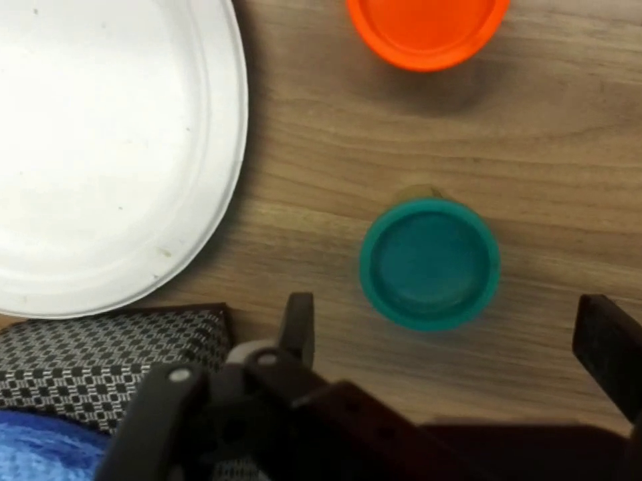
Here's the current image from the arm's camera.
What distance separates pixel (349, 212) from pixel (301, 238) in cm? Reply in plain English.
As the crow flies, pixel (349, 212) to pixel (301, 238) is 2.7 centimeters.
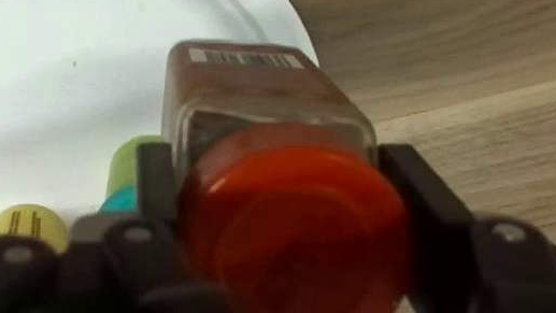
What distance separates pixel (17, 302) from pixel (31, 249) in cm? Reply in plain English.
As the crow flies, pixel (17, 302) to pixel (31, 249) is 1.2 centimeters.
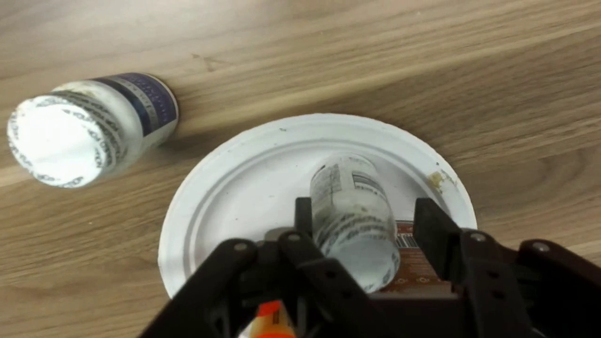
What distance separates pixel (281, 182) from pixel (551, 208) in cm? Reply in plain English.
As the crow flies, pixel (281, 182) to pixel (551, 208) is 19.3 centimeters.
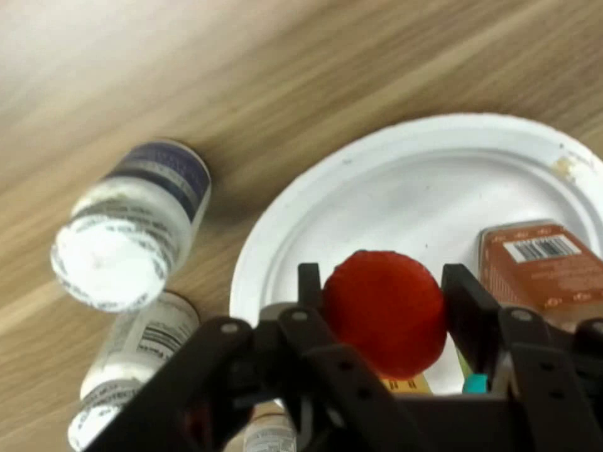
What distance separates pixel (11, 233) from pixel (602, 125) in cm? Reply in plain English.
As the crow flies, pixel (11, 233) to pixel (602, 125) is 30.6 centimeters.
